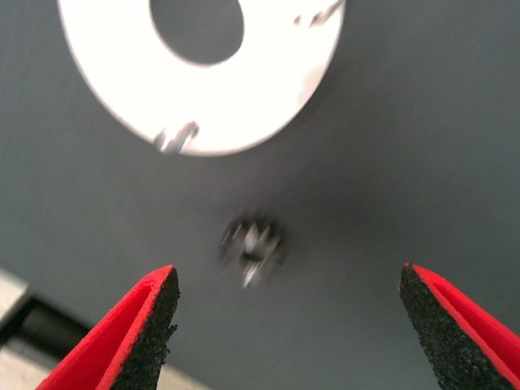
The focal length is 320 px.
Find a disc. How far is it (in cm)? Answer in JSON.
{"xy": [106, 66], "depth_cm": 16.4}
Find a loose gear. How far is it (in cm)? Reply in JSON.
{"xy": [253, 244], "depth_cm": 18.8}
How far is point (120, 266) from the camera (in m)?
0.24
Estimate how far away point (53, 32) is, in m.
0.16
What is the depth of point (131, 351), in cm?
6.3
